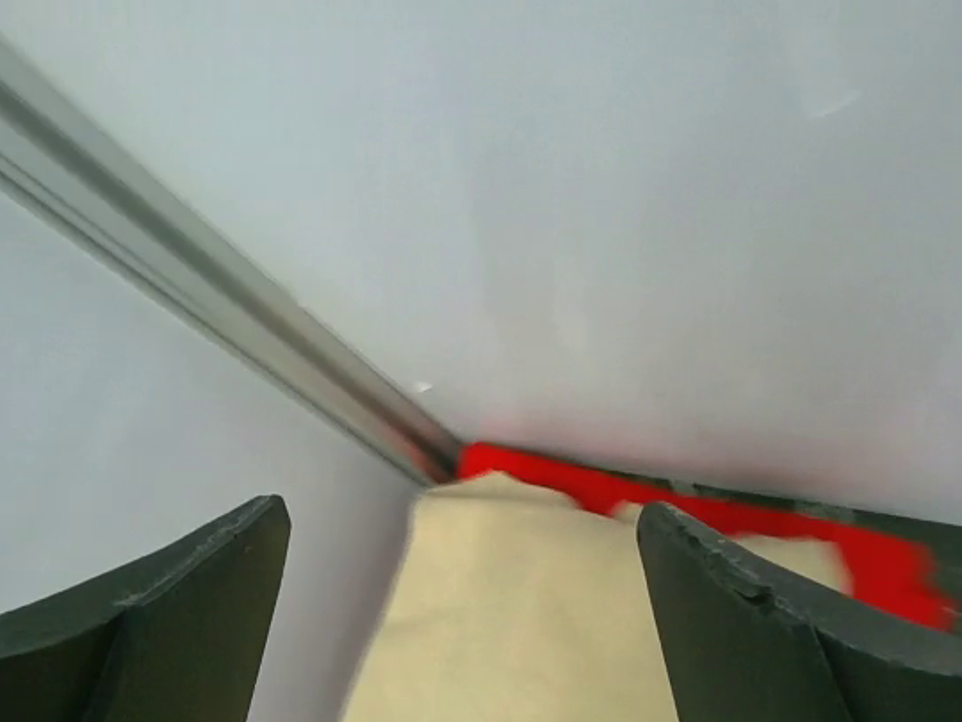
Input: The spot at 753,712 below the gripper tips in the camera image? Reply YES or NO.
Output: YES.
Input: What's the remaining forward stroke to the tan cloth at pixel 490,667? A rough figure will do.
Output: About 0.04 m along the axis.
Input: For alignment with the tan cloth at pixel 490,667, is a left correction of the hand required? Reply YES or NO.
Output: NO
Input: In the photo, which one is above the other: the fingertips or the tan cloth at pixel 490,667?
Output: The fingertips appear above the tan cloth at pixel 490,667 in the photo.
